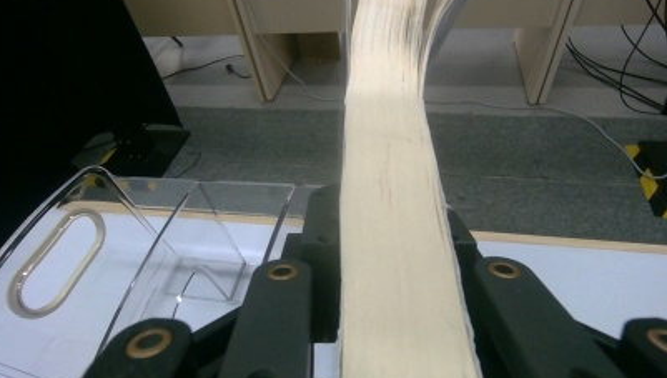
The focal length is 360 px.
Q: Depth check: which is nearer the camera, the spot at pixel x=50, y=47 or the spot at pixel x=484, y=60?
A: spot at pixel x=50, y=47
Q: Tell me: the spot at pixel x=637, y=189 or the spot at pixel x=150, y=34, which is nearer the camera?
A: spot at pixel x=637, y=189
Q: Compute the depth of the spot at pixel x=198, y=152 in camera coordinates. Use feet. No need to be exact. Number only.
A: 5
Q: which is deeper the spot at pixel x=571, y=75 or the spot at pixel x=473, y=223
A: spot at pixel x=571, y=75
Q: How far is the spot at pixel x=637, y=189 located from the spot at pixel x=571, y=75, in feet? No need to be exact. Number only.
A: 2
